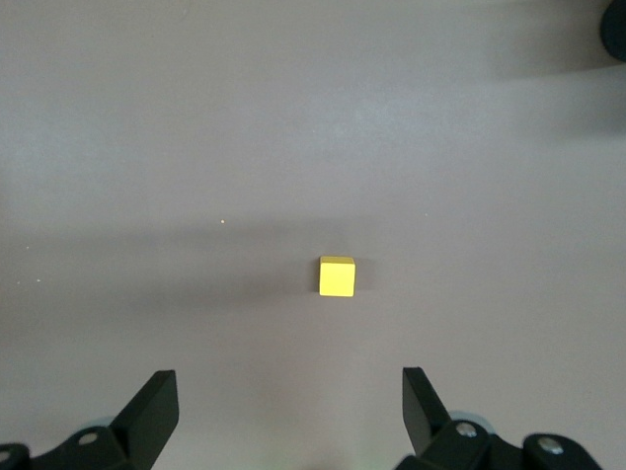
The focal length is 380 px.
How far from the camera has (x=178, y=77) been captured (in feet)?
1.789

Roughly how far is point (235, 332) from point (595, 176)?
599mm

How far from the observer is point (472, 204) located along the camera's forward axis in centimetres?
57.0

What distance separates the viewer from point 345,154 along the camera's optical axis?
1.839 feet

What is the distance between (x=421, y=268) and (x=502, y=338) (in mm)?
180

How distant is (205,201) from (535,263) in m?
0.515

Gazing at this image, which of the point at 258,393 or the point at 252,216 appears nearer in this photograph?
the point at 252,216

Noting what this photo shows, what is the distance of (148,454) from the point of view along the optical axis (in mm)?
126

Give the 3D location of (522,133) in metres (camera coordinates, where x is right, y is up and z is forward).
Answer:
(0.304, 0.147, 0.549)

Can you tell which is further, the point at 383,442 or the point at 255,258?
the point at 383,442

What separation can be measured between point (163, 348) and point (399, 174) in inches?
18.42

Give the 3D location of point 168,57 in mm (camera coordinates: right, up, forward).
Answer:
(-205, 251, 540)

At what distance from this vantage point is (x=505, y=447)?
103mm

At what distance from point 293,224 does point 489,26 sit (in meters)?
0.390

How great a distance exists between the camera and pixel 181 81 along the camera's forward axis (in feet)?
1.791

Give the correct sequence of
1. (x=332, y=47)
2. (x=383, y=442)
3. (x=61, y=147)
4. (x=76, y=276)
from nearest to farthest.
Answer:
(x=332, y=47) → (x=61, y=147) → (x=76, y=276) → (x=383, y=442)

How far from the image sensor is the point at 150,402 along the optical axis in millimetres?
126

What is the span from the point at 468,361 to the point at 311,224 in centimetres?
34.2

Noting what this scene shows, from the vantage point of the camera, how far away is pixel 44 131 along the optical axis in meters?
0.563

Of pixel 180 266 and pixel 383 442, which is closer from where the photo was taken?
pixel 180 266

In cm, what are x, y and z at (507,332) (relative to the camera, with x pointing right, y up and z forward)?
(31.2, -15.6, 60.8)

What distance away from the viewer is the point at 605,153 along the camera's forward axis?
55.1 cm

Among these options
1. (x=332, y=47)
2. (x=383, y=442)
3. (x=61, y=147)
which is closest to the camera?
(x=332, y=47)
